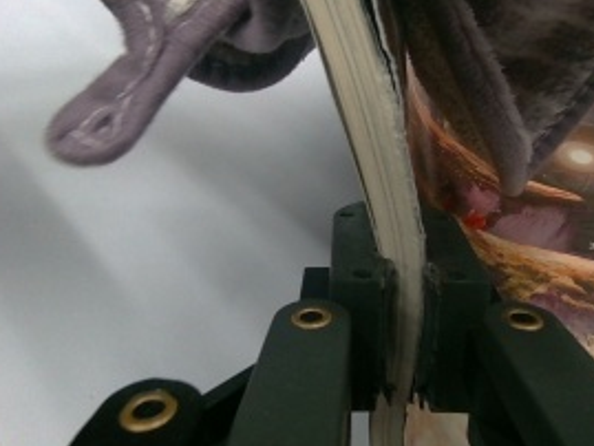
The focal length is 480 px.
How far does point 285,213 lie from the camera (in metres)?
0.184

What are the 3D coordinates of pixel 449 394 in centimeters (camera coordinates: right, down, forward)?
(2.6, 2.9, 7.9)

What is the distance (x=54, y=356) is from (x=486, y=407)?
132mm

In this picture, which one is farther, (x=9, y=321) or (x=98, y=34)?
(x=98, y=34)

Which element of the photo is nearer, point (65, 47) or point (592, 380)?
point (592, 380)

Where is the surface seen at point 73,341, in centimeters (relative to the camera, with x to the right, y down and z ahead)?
(-6.8, 3.7, 15.6)

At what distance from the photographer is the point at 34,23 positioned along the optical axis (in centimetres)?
30.2

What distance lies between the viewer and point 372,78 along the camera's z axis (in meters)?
0.073

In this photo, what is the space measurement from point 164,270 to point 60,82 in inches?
5.55

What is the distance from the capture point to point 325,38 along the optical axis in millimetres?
73

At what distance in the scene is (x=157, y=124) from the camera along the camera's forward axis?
0.737ft

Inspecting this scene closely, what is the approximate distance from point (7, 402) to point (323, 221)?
0.366 feet

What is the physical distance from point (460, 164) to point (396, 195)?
0.119 m

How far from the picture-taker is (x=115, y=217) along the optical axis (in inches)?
7.43

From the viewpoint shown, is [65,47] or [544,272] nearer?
[544,272]

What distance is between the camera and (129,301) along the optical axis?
16.4 centimetres

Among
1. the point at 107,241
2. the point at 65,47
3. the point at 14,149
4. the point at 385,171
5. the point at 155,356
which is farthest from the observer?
the point at 65,47

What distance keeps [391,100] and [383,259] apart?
1.04 inches

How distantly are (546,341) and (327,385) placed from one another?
32mm

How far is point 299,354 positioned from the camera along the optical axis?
0.212ft

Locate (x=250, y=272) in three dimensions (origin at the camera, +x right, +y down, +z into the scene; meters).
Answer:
(-0.015, 0.017, 0.168)

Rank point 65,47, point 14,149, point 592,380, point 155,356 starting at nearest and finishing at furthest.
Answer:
point 592,380
point 155,356
point 14,149
point 65,47

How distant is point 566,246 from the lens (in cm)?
15.9
